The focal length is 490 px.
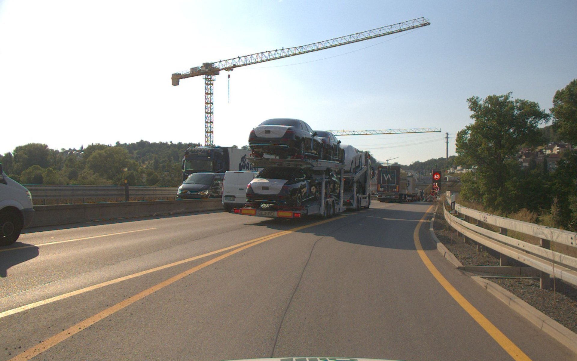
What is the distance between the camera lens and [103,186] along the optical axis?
30879 mm

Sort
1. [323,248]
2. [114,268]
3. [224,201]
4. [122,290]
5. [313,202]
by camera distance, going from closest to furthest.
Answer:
[122,290]
[114,268]
[323,248]
[313,202]
[224,201]

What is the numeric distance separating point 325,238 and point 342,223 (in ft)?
18.7

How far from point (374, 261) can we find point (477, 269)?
6.31 ft

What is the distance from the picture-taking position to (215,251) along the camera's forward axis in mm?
10191

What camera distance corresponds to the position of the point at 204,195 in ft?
87.3

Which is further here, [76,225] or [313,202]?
[313,202]

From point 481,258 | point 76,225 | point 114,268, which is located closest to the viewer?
point 114,268

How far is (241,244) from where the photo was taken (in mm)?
11477

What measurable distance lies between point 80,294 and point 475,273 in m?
6.66

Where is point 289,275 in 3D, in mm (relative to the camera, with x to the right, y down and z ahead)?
(-56, 1557, 8143)

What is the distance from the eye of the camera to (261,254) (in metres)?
10.0

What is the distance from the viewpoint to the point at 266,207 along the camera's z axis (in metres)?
18.7

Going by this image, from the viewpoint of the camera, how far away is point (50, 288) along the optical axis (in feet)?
22.2

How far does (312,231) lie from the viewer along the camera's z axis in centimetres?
1528

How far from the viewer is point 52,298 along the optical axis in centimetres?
601

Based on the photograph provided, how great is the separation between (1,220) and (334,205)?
14900 millimetres

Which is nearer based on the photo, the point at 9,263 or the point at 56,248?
the point at 9,263

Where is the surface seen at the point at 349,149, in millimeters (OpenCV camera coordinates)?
(3357, -1609, 29077)

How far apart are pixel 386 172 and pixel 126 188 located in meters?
32.0

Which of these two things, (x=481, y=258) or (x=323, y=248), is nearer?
(x=481, y=258)

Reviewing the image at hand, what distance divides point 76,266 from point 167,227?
6879mm

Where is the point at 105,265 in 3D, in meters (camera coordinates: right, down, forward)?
(-3.27, 1.45, 8.44)
